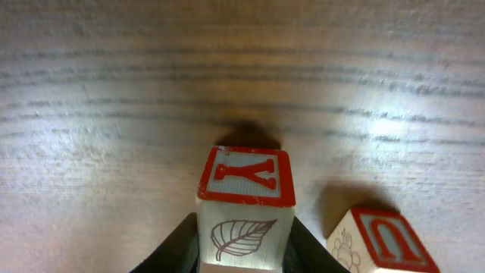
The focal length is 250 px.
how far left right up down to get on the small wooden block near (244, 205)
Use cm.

right 0.1cm, then up 2.3cm

